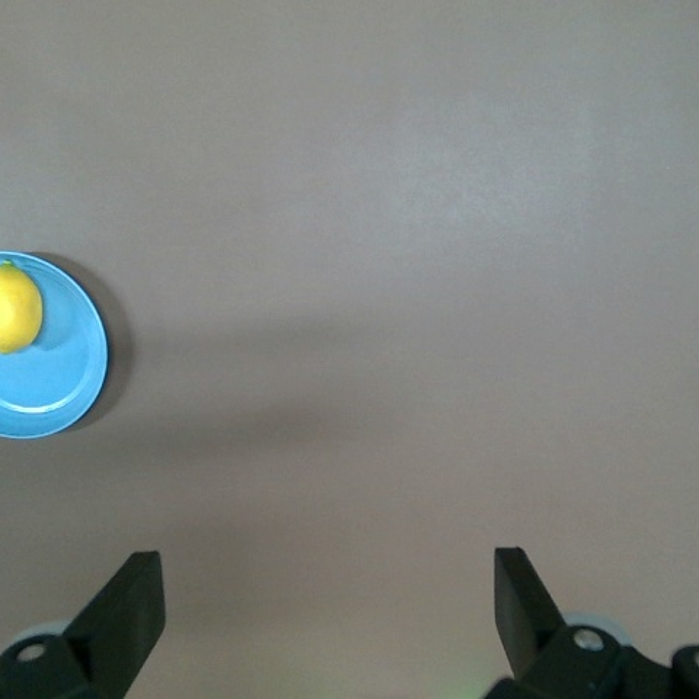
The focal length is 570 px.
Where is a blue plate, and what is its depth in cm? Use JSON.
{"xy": [25, 393], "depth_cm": 60.9}
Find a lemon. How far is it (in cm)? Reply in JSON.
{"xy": [3, 302], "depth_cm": 54.2}
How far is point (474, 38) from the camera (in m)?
0.543
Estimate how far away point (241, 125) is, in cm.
56.2
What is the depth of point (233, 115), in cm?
56.1
